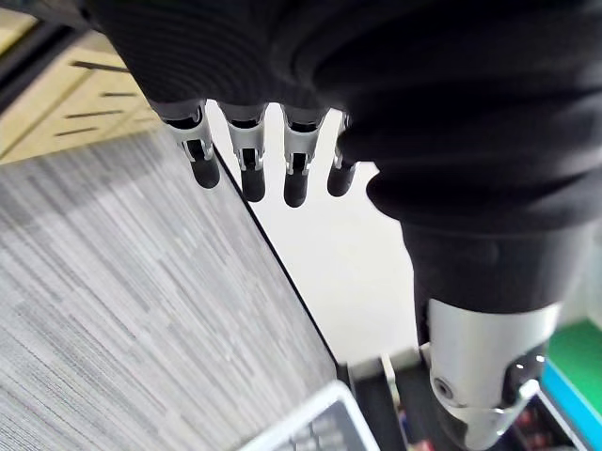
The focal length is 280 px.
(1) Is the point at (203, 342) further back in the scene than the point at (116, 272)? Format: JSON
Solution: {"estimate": true}
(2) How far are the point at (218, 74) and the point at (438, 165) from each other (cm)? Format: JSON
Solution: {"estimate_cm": 5.6}
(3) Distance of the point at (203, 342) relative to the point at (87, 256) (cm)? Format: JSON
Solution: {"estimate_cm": 52.9}
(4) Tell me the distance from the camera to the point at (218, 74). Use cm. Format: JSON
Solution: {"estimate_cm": 7.0}
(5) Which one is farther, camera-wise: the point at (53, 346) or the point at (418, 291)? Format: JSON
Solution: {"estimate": "point at (53, 346)"}
